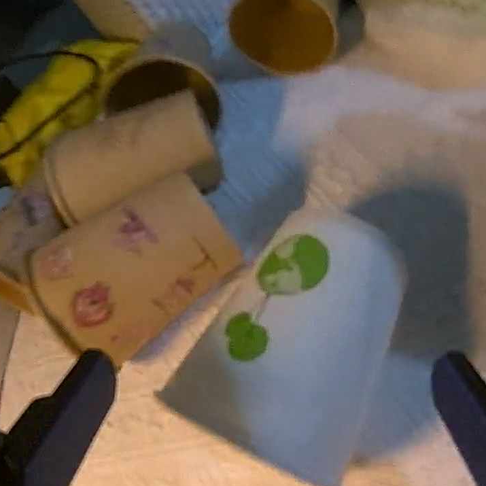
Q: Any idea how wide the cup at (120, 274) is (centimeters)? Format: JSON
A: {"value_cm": 5.6}
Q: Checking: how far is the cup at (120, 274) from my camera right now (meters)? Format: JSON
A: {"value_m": 0.155}
